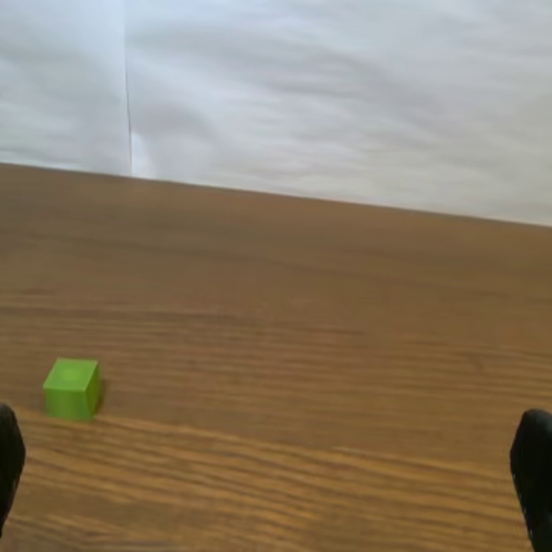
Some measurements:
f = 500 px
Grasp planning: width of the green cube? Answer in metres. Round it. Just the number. 0.03
